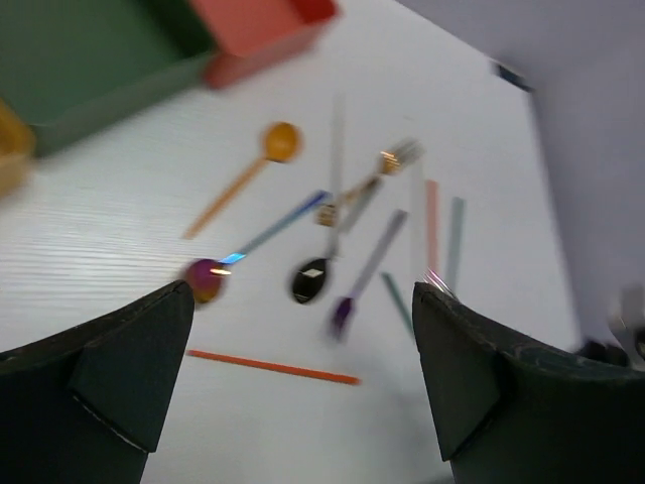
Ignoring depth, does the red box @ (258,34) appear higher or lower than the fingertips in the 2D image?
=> higher
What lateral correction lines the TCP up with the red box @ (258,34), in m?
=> 0.064 to the left
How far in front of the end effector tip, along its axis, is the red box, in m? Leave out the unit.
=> 0.401
